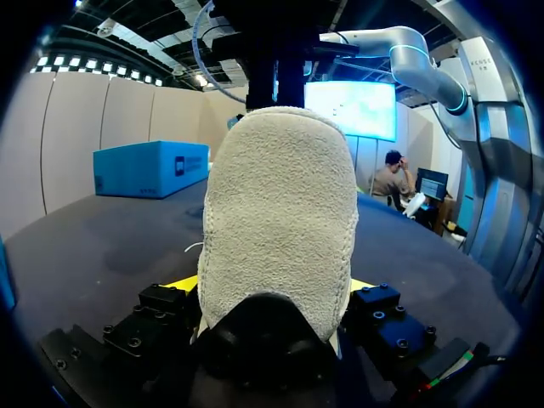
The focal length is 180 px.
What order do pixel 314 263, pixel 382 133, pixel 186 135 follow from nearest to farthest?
pixel 314 263, pixel 382 133, pixel 186 135

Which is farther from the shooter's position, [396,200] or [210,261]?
[396,200]

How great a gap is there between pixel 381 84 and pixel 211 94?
7.679 ft

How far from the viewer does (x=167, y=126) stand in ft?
6.743

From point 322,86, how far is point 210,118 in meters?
1.661

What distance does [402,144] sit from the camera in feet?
6.038

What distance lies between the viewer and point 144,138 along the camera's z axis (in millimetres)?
1818

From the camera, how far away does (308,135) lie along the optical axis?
0.066 metres

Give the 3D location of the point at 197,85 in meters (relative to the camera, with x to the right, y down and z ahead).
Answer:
(-2.090, -3.532, 3.971)

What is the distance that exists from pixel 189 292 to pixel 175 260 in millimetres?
113

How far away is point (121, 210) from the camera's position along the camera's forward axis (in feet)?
0.927

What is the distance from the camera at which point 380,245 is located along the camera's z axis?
0.767 feet

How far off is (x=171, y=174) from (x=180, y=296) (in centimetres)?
43.3

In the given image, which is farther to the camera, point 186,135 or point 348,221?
point 186,135

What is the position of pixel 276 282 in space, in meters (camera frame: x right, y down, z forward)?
(0.002, 0.027, 0.061)

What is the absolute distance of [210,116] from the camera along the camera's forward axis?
235.2cm

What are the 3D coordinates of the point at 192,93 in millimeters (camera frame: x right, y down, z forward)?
(-1184, -1741, 2144)

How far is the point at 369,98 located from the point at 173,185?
194.0cm

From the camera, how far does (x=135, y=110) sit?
1.537 m

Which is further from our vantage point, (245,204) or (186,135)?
(186,135)

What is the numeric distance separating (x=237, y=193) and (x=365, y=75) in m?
3.787

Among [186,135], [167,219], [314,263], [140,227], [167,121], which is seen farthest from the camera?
[186,135]

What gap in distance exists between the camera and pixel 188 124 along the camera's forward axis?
2.275 metres
